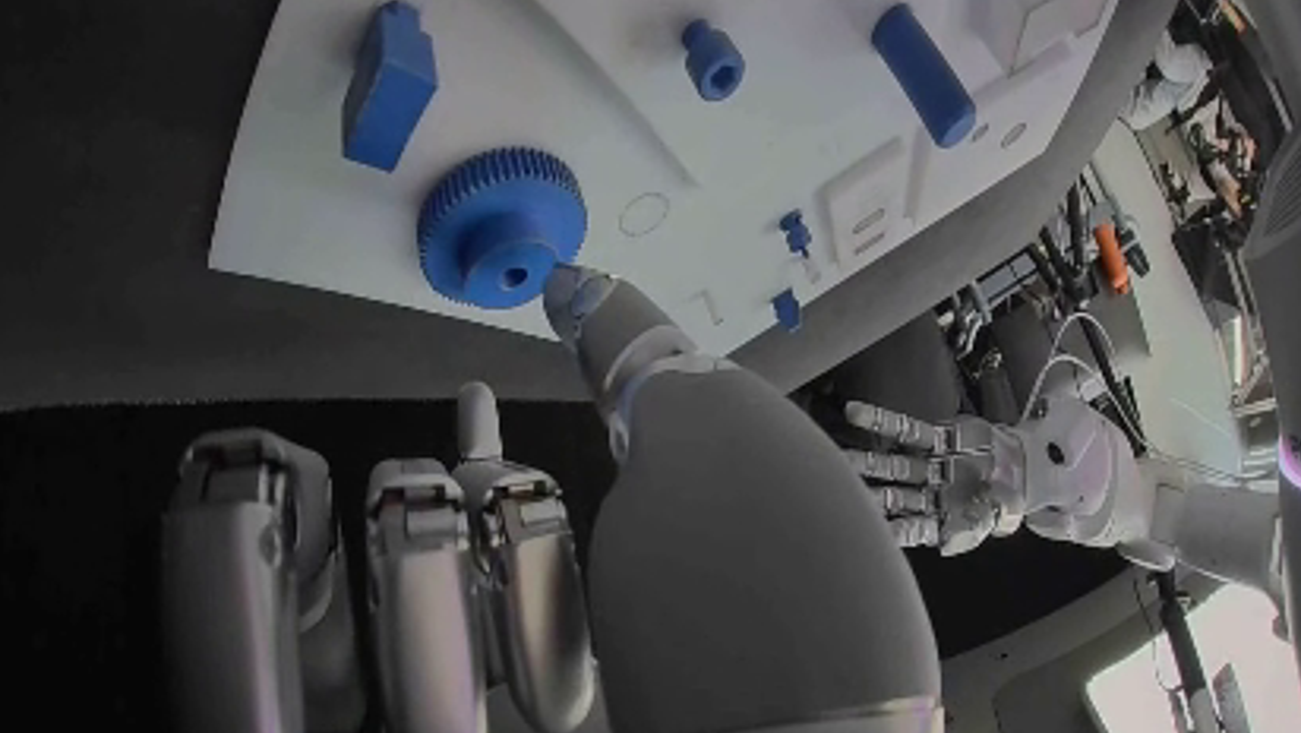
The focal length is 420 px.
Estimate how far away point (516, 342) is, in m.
0.236
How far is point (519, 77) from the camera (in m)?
0.100
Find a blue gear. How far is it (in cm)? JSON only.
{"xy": [497, 229], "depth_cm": 12.6}
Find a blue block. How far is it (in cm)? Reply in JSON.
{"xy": [389, 86], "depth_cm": 6.6}
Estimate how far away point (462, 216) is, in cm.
12.2
